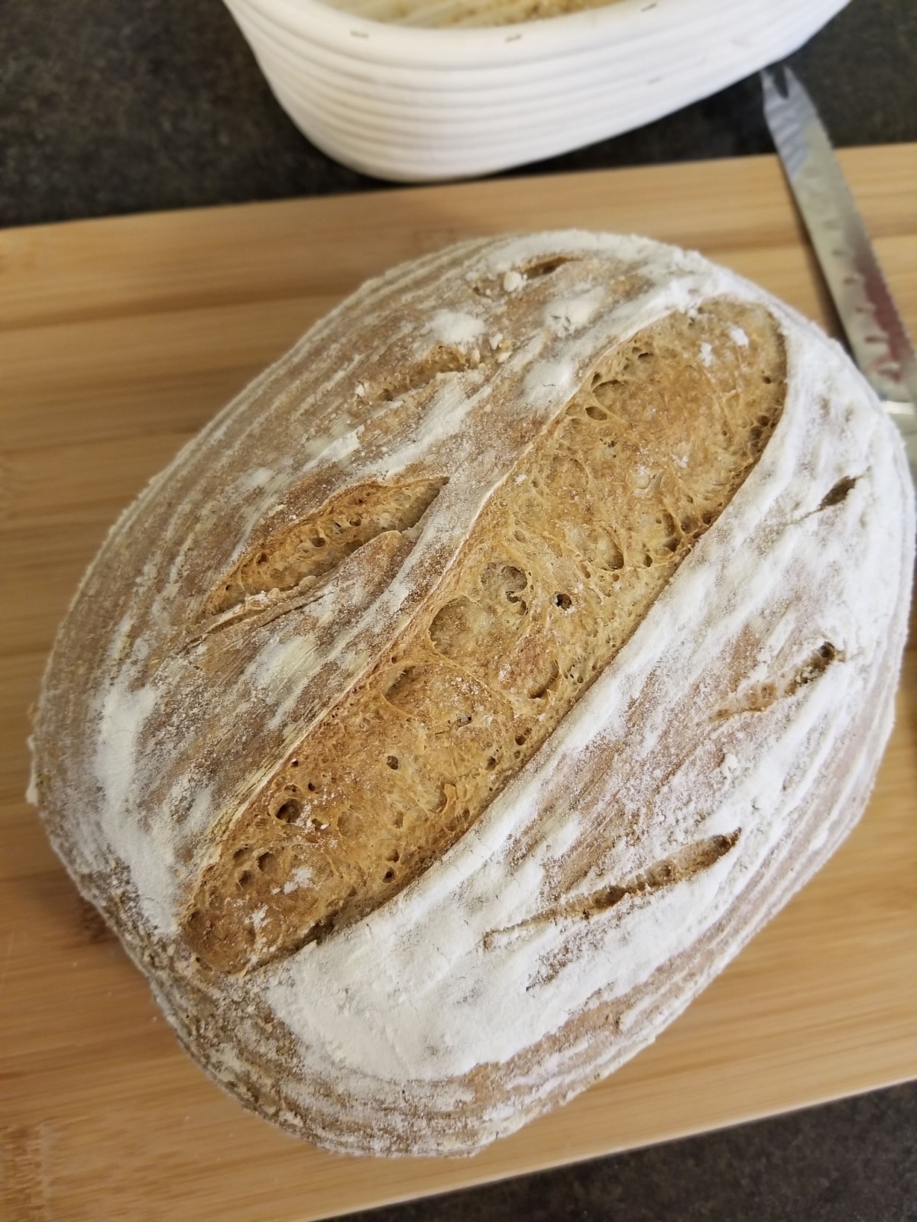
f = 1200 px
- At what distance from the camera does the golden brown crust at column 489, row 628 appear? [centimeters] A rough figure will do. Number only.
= 26
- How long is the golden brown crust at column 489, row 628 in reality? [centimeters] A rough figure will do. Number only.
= 18
